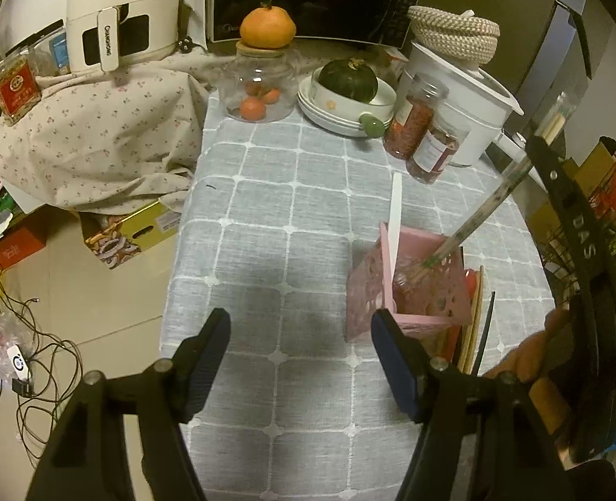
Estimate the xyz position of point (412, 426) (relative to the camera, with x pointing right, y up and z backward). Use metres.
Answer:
(0.105, -0.174, -0.199)

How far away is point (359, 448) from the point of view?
0.184m

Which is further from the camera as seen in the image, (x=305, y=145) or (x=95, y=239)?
(x=95, y=239)

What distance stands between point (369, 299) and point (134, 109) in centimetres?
46.4

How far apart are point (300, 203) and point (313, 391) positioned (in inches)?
8.28

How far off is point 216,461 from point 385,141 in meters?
0.491

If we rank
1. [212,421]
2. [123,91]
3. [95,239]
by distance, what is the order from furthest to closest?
[95,239]
[123,91]
[212,421]

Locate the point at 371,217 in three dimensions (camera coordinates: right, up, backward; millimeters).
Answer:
(80, 42, -321)

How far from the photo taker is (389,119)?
37.7 cm

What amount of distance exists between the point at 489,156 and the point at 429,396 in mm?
674

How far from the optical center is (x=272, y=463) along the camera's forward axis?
0.546 ft

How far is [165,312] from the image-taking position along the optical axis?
23.1 cm

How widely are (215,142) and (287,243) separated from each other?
0.670 feet

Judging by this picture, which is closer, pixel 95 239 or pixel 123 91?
pixel 123 91

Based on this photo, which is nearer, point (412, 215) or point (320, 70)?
point (412, 215)

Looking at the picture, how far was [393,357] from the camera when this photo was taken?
0.088 metres

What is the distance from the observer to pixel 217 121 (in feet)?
1.255

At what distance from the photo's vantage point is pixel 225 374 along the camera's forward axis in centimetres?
20.2

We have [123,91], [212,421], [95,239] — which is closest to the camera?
[212,421]

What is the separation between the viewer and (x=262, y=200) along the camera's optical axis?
0.303 metres

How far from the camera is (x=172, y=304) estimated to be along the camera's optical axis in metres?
0.228

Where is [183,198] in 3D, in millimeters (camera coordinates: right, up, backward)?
(-274, 115, -518)

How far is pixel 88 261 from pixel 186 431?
610mm
